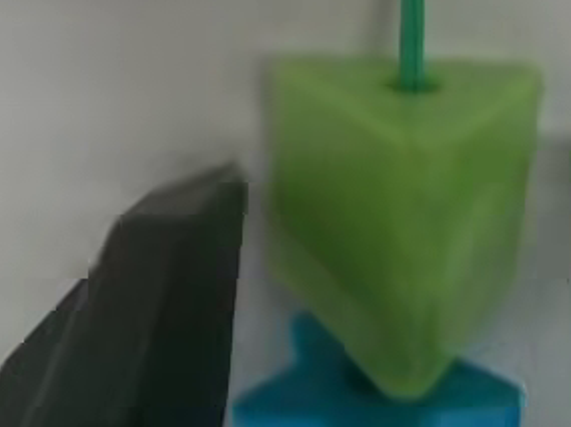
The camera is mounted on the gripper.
Side to side, the width of the green block near x=399, y=189 is about 2.9 centimetres.
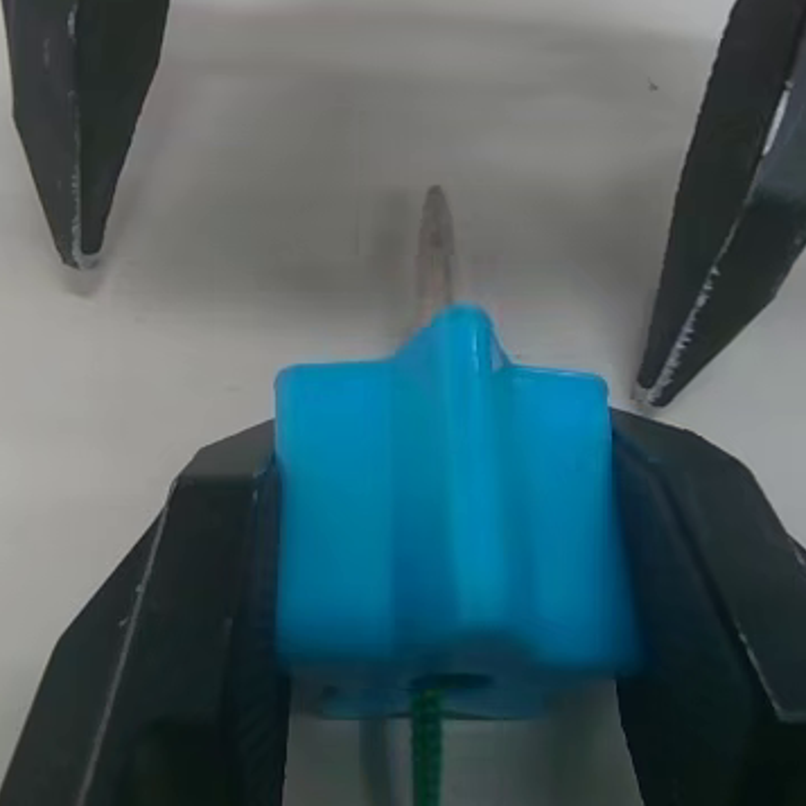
Side to side, the width of the blue block near x=452, y=554 is about 2.9 centimetres.
